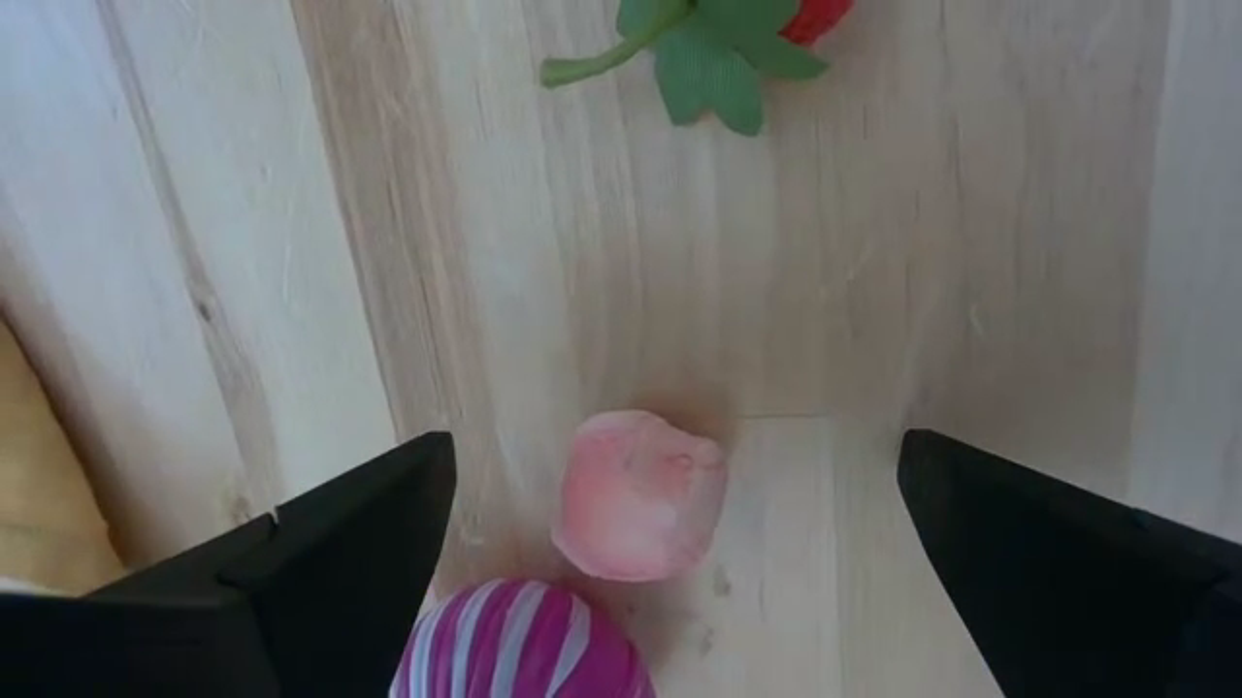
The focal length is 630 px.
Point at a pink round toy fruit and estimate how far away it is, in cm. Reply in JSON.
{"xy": [645, 474], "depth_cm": 10.7}
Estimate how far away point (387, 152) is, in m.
0.121
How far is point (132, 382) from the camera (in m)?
0.157
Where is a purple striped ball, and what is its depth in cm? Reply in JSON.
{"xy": [515, 640], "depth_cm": 11.4}
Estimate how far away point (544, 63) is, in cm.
10.8
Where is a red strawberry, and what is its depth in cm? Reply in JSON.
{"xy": [804, 35], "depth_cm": 9.1}
